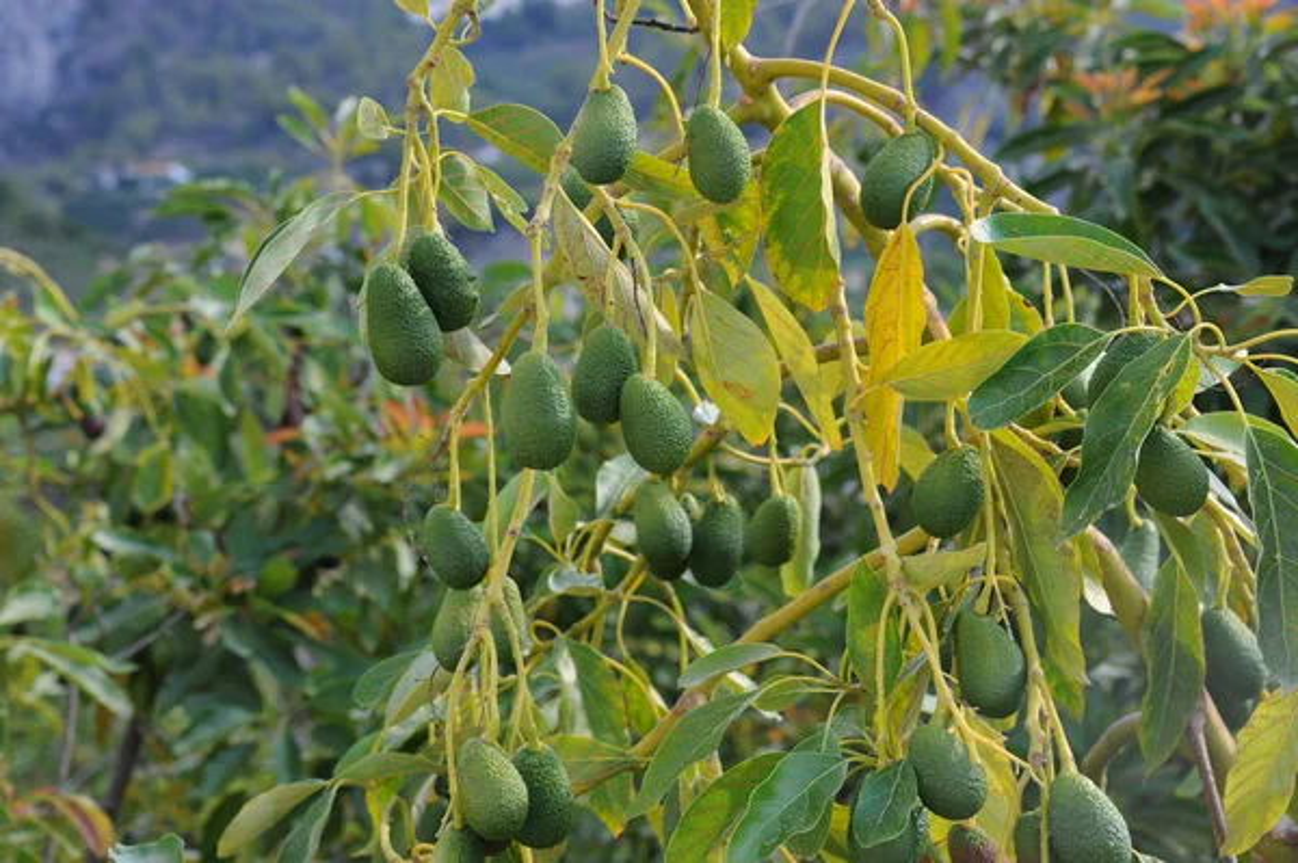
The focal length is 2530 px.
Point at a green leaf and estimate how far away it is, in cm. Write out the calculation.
Position in the image: (1043, 561)
Endpoints: (1013, 435), (1080, 714)
Size in pixels = √((1080 - 1013)² + (714 - 435)²) = 287 px
True size ≈ 21.8 cm
Depth = focal length × true size / size in pixels = 2530 × 21.8 / 287 = 192.2 cm
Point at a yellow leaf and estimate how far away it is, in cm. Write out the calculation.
Position in the image: (892, 344)
Endpoints: (881, 483), (903, 226)
Size in pixels = √((903 - 881)² + (483 - 226)²) = 258 px
True size ≈ 19.6 cm
Depth = focal length × true size / size in pixels = 2530 × 19.6 / 258 = 192.2 cm
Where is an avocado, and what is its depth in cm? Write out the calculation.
Position in the image: (401, 327)
Endpoints: (379, 264), (418, 383)
Size in pixels = √((418 - 379)² + (383 - 264)²) = 125 px
True size ≈ 9.0 cm
Depth = focal length × true size / size in pixels = 2530 × 9.0 / 125 = 182.2 cm
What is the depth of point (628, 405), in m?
1.846
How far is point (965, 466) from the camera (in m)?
1.882
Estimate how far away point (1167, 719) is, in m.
2.065
